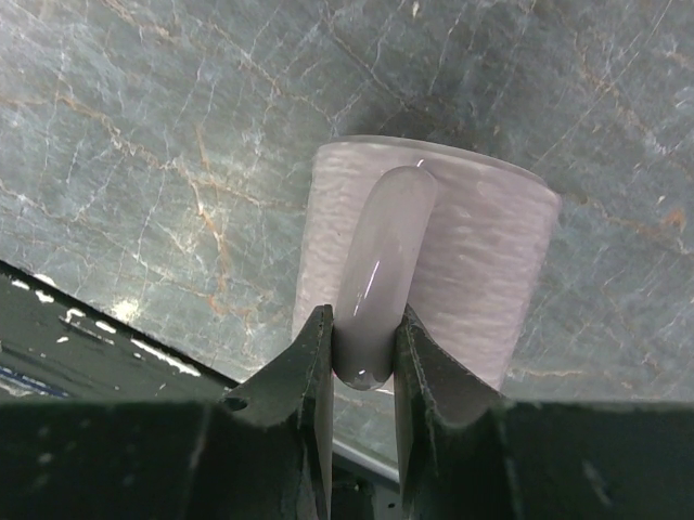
Q: Work out how far the handle at 383,272 is from the camera's viewpoint.
Options: 24.0 centimeters | 46.5 centimeters | 12.4 centimeters | 90.2 centimeters
A: 12.4 centimeters
Q: Length of the straight line joining the handle at 383,272 and the spot at pixel 266,192?
Options: 13.3 centimeters | 7.5 centimeters | 23.6 centimeters | 4.3 centimeters
A: 13.3 centimeters
Q: Please estimate how far the spot at pixel 517,75 lies from the spot at pixel 321,490.
Options: 21.3 centimeters | 11.2 centimeters
A: 21.3 centimeters
Q: Tell me the distance from the viewpoint to the spot at pixel 90,341.
Options: 8.9 centimeters | 18.8 centimeters | 27.3 centimeters | 12.9 centimeters
A: 27.3 centimeters
